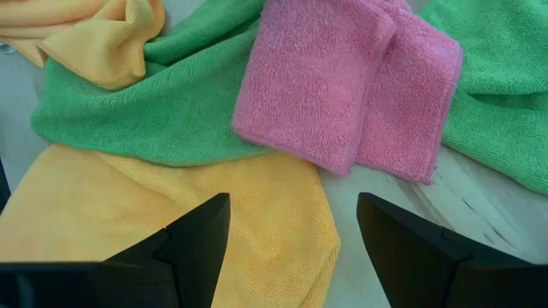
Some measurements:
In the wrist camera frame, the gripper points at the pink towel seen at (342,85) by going up.
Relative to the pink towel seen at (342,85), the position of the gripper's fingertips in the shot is lower.
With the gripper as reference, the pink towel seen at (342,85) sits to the right.
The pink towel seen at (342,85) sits 245 millimetres from the camera.
